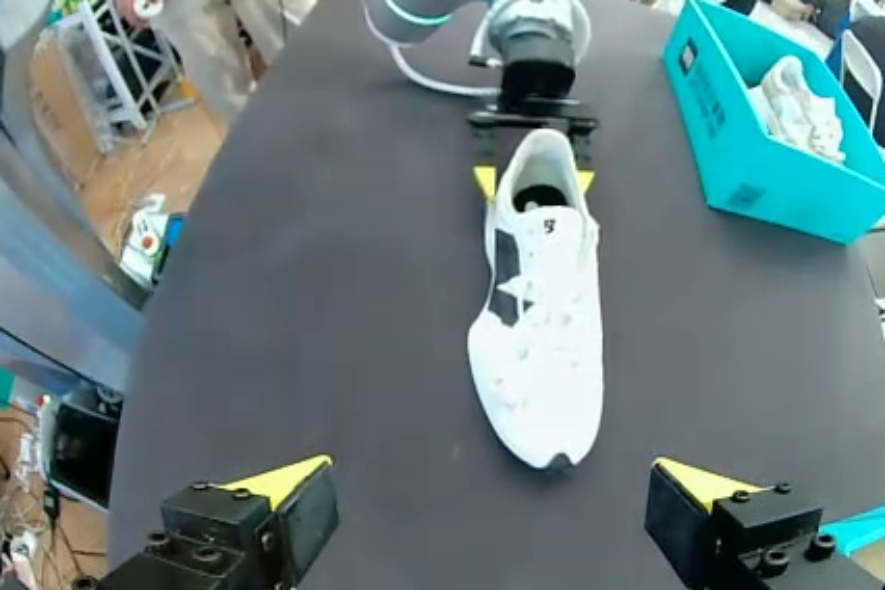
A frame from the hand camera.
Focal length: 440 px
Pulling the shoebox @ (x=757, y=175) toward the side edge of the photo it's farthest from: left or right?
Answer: Left.
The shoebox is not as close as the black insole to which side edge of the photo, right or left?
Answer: Left.
